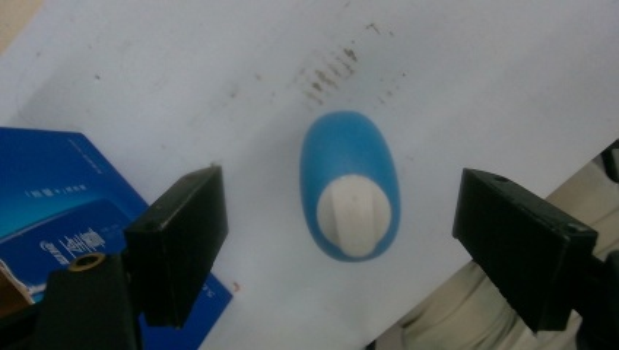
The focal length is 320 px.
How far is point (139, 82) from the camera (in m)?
0.332
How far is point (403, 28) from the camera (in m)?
0.306
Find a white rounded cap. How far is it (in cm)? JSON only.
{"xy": [354, 210], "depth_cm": 13.4}
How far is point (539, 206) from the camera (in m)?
0.076
